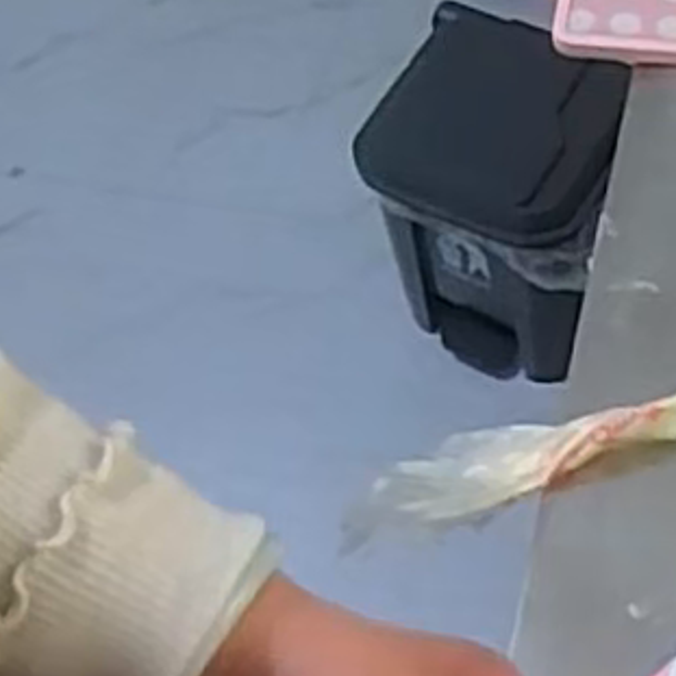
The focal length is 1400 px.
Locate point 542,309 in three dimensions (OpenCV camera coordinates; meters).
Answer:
(0.198, -0.027, 1.354)

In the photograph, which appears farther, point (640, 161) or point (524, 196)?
point (524, 196)

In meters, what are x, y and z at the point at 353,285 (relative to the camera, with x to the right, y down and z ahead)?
(0.018, -0.060, 1.588)

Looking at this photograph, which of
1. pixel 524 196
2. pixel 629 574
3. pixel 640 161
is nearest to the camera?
pixel 629 574

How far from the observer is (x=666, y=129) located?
76.4 cm

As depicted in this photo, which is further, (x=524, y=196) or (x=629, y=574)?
(x=524, y=196)

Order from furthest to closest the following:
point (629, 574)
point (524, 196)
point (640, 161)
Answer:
point (524, 196) → point (640, 161) → point (629, 574)

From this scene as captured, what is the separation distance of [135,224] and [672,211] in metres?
1.079

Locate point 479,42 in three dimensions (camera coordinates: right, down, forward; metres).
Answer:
(0.137, -0.288, 1.341)

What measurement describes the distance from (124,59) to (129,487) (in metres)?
1.481

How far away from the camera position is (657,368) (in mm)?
708

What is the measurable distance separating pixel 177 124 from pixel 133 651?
139.0 centimetres

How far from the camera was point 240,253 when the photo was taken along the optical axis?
1653mm

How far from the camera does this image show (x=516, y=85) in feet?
4.246

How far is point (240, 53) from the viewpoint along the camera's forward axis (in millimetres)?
1829

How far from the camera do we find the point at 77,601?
464mm

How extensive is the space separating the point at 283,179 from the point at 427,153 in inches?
15.81

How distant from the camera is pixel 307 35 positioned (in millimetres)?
1809

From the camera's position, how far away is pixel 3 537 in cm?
46.4

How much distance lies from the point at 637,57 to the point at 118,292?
995 millimetres

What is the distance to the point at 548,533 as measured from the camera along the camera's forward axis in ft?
2.149

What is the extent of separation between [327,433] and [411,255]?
0.685 feet
